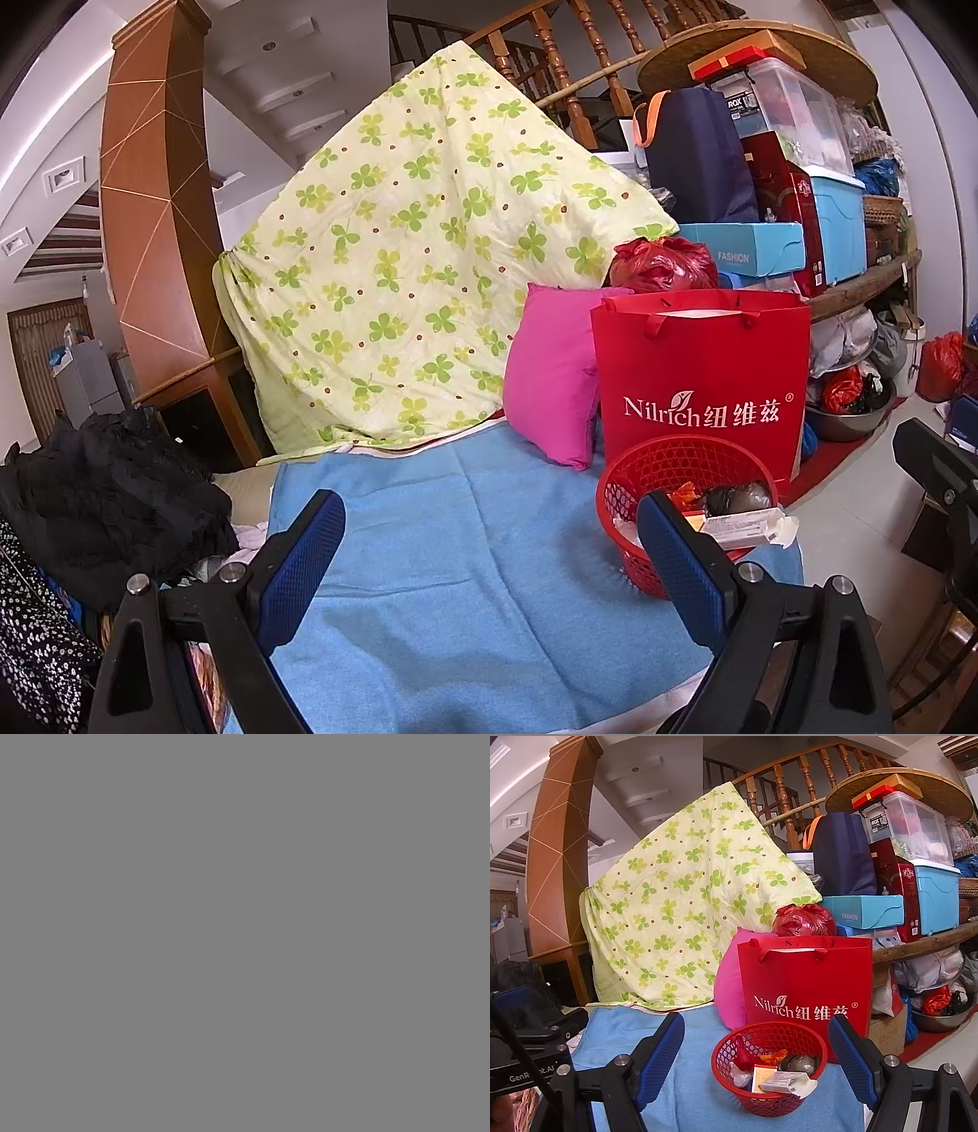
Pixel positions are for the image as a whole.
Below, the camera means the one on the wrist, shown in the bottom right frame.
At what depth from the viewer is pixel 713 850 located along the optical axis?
1.216 metres

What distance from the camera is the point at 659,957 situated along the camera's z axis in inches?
51.78

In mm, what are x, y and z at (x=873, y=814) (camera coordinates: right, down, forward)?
(666, -615, 822)

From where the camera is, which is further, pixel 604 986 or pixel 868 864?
pixel 604 986

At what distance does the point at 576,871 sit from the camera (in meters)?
1.233

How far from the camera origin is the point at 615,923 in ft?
4.253

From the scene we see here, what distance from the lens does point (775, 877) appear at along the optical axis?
0.932 m

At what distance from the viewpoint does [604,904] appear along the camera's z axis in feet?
4.274

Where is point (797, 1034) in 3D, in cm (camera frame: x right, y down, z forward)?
(15.1, 24.3, 48.5)

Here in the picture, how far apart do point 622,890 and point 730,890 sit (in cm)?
77.2

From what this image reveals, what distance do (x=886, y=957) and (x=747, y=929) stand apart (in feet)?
2.061

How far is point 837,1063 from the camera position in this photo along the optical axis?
47.5 cm

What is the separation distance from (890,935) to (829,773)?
1.697 m

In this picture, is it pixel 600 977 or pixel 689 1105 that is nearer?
pixel 689 1105

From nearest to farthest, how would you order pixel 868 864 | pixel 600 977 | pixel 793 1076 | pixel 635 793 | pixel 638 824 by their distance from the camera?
pixel 793 1076 < pixel 868 864 < pixel 600 977 < pixel 635 793 < pixel 638 824

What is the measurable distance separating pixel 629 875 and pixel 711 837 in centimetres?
58.8

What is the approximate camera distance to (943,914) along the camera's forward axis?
69.7cm
